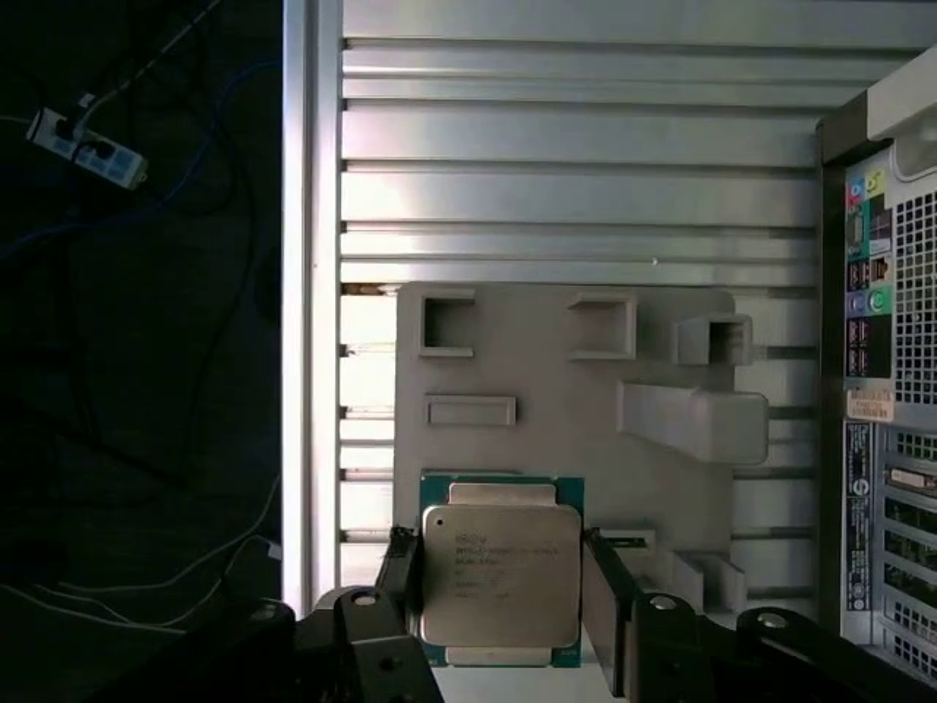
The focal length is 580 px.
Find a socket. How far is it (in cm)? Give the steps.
Position in the image: (125, 167)
Endpoints: (33, 122), (144, 178)
Apparent size = sqrt((144 - 33)**2 + (178 - 122)**2) = 124 px
True size ~ 24.9 cm
Distance = focal length * true size / apparent size = 580 * 24.9 / 124 = 116.5 cm
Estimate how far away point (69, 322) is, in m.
1.18
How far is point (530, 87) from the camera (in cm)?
37.4
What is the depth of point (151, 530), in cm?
119.0
